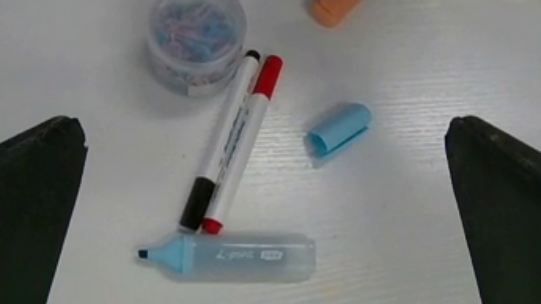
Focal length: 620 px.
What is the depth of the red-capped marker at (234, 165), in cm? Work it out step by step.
Real span ≈ 11.9 cm
Edges: (210, 232), (275, 57)
Apparent span = √((275 - 210)² + (232 - 57)²) = 187 px
Depth = focal length × real span / apparent span = 620 × 11.9 / 187 = 39.5 cm
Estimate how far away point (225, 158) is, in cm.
38.0
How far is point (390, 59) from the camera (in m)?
0.436
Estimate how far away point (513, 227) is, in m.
0.109
